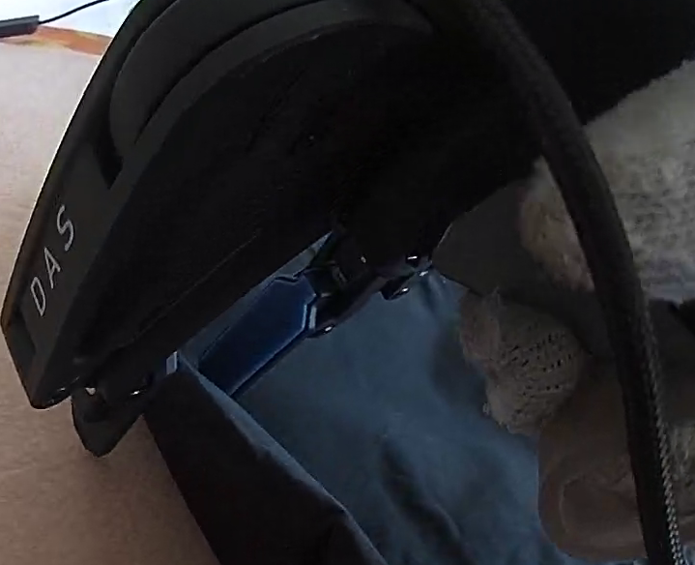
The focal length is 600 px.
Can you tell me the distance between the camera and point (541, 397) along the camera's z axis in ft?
0.25

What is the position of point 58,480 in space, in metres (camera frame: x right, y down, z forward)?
(-0.094, 0.055, 0.165)

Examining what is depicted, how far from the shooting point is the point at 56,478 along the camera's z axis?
0.17 m

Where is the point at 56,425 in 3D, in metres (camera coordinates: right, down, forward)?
(-0.100, 0.041, 0.181)

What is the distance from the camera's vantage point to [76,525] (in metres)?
0.15

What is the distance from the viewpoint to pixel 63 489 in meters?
0.16

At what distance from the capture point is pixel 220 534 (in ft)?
0.54

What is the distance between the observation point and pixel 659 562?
0.06 meters

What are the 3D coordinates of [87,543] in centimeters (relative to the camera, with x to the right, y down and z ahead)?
(-8.1, 7.0, 15.2)

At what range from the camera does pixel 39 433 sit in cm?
17.5

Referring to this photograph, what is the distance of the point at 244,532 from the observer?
6.20 inches

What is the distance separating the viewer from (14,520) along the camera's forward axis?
0.485ft
